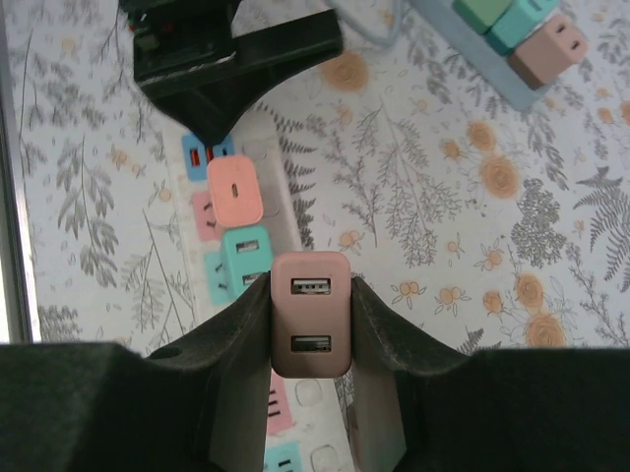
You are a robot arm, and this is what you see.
**Question:** What's the depth of the teal charger at (244, 256) in this frame? [inches]
**Answer:** 8.3 inches.

**Question:** need distance the spot at (504, 197) to the teal charger at (244, 256)
[inches]
**Answer:** I get 10.2 inches.

**Question:** Tell me the distance from the viewpoint to the plug at (310, 329). [inches]
**Answer:** It's roughly 4.8 inches from the lens.

